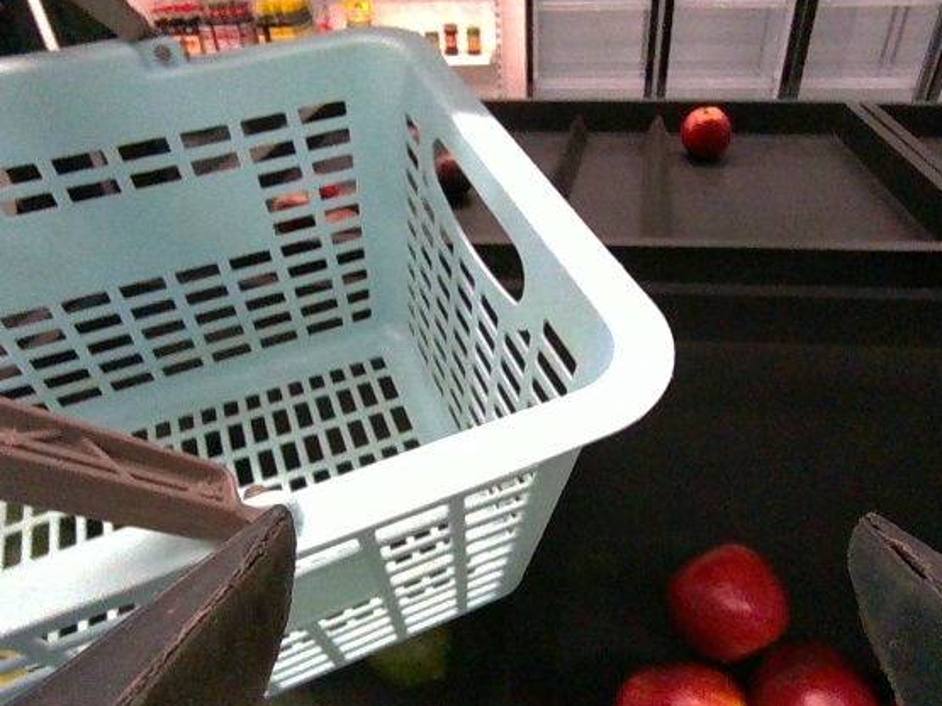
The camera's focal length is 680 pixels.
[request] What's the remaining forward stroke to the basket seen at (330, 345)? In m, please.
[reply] 0.325 metres.
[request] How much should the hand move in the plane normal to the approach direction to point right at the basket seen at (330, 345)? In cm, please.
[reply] The gripper should go 13.3 centimetres to the left and 13.3 centimetres down.
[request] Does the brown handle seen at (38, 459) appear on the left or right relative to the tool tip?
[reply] Left!
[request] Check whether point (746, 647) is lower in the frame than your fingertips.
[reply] Yes.
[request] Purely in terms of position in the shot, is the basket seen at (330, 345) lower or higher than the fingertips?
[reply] In the shot, the basket seen at (330, 345) appears higher than the fingertips.
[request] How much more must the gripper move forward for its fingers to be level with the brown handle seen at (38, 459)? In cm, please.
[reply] The brown handle seen at (38, 459): 2.7 centimetres.
